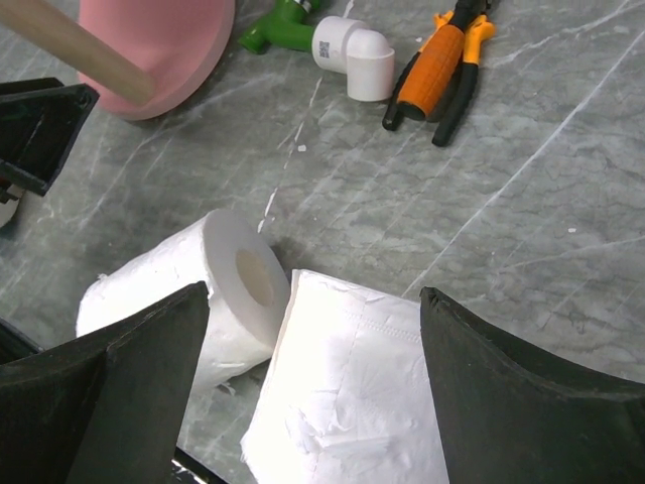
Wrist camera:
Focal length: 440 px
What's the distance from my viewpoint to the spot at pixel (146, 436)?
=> 4.0 inches.
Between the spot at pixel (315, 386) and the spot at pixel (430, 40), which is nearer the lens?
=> The spot at pixel (315, 386).
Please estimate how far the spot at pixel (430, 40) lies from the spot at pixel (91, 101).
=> 9.7 inches.
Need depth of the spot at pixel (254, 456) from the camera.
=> 8.2 inches.
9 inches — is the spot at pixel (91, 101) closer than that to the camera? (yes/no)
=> No.
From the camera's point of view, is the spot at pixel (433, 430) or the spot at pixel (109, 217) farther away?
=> The spot at pixel (109, 217).
